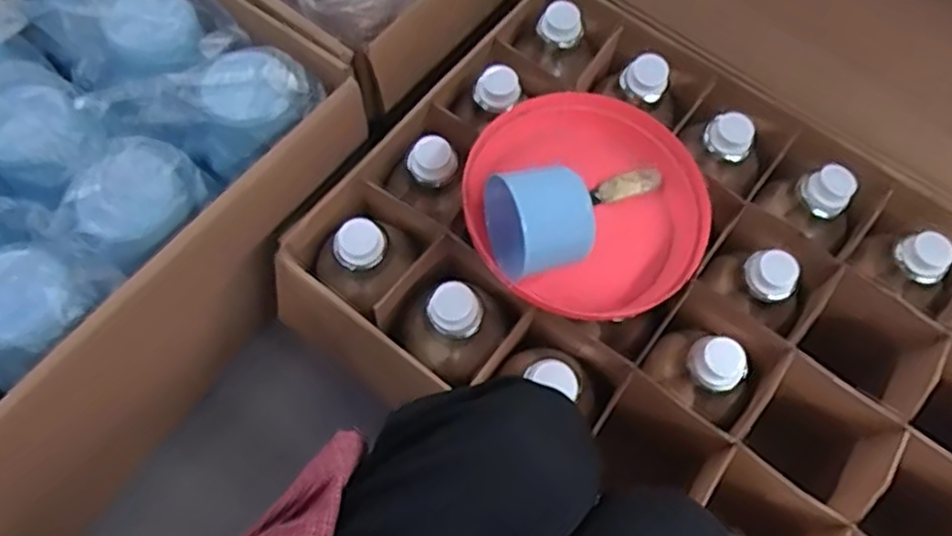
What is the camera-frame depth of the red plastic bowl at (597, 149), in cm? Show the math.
Opposite edges: (462, 205), (711, 205)
Physical size parallel to the image plane: about 23.6 cm
Size in the image = 711 - 462 = 249 px
Focal length: about 700 px
Distance = focal length * physical size / size in the image = 700 * 23.6 / 249 = 66.3 cm
